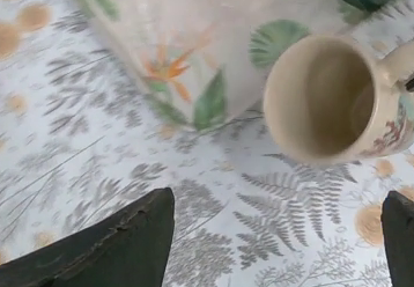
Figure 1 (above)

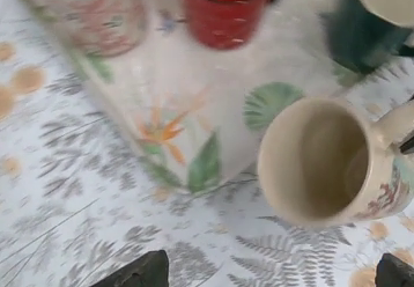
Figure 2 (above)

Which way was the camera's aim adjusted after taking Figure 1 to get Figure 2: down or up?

up

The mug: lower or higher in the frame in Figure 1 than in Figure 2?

higher

